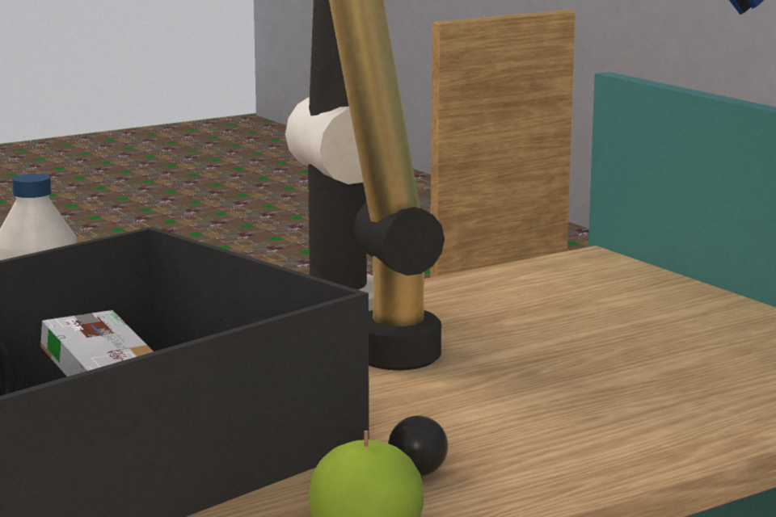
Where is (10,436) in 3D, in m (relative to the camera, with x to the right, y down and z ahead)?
(-0.227, 0.107, 0.977)

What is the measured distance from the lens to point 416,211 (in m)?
1.333

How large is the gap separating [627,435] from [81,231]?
3682mm

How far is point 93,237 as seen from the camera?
15.368 ft

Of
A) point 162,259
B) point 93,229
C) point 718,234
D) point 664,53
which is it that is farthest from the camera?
point 93,229

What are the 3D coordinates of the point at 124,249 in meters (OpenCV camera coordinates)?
(-0.215, -0.008, 1.328)

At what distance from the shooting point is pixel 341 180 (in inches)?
55.79

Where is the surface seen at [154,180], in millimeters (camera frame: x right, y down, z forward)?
(-770, -257, 5361)

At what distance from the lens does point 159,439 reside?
1.060 metres

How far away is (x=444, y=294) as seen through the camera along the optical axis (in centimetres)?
157.0

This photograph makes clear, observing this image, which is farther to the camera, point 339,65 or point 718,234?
point 718,234

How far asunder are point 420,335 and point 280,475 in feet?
0.825

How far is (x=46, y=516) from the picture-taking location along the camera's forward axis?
100.8 cm

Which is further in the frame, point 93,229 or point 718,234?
point 93,229

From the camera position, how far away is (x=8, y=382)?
1179 millimetres

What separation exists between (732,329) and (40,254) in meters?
0.619

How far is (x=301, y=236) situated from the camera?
15.404 feet

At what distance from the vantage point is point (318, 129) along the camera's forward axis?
140.6 centimetres

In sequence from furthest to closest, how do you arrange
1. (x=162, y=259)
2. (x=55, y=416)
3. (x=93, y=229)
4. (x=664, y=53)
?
(x=93, y=229) → (x=664, y=53) → (x=162, y=259) → (x=55, y=416)

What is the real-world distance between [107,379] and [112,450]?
0.159 ft

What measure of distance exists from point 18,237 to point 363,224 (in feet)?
0.930

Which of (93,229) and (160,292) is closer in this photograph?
(160,292)

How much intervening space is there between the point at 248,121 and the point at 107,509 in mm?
5329
